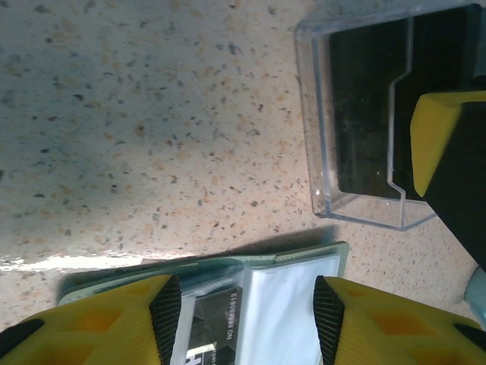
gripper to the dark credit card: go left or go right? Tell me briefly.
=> Looks like left.
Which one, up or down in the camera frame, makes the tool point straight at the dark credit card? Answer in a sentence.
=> That's a move down.
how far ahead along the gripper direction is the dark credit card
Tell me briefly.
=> About 3 cm, forward only.
